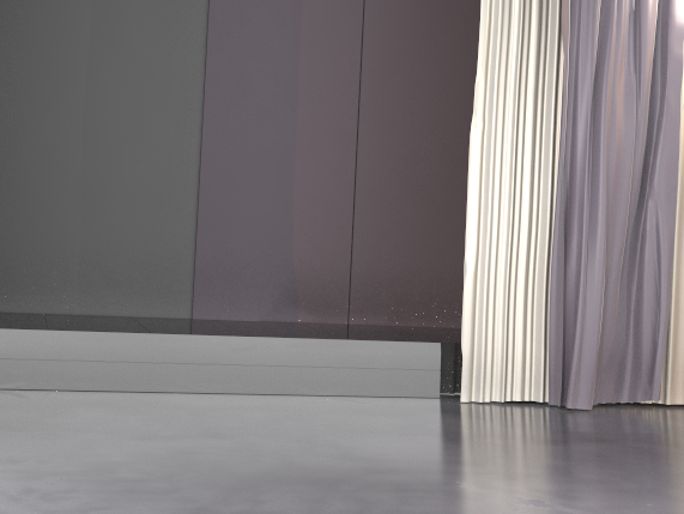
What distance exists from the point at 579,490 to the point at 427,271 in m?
3.21

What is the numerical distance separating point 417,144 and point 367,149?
0.34 m

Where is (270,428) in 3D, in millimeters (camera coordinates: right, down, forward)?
(-310, 733, 4576)

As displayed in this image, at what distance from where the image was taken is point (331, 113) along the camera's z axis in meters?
6.67

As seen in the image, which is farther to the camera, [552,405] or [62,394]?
[552,405]

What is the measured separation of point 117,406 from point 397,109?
9.45 ft

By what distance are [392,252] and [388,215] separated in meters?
0.24

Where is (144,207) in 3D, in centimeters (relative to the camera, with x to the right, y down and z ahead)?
(-120, -30, 636)

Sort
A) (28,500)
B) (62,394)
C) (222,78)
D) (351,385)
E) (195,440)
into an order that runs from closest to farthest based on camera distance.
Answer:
(28,500), (195,440), (62,394), (351,385), (222,78)

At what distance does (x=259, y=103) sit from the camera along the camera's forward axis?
6528 mm

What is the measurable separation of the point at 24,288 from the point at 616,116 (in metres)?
3.48

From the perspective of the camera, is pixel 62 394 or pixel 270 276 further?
pixel 270 276

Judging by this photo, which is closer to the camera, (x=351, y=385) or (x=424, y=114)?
(x=351, y=385)

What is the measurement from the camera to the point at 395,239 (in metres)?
6.82

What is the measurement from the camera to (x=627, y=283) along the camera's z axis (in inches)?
234

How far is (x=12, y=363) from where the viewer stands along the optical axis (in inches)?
203

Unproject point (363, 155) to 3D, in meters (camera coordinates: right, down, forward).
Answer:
(0.14, -0.65, 6.74)

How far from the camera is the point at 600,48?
576cm

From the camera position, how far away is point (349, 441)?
4393 mm

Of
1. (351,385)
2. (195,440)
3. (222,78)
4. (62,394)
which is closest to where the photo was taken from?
(195,440)

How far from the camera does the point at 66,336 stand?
5.25 meters

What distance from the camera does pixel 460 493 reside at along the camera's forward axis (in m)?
3.60

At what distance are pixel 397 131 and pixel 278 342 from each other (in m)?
1.88
